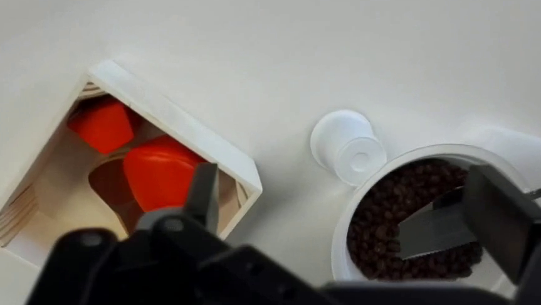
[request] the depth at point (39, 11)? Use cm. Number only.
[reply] 30.6
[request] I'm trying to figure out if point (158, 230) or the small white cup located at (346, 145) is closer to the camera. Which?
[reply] point (158, 230)
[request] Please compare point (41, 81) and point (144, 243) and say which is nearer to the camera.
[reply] point (144, 243)
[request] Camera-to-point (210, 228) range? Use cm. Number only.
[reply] 13.5
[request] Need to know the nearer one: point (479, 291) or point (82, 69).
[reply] point (479, 291)
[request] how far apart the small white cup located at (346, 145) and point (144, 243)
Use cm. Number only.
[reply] 21.8
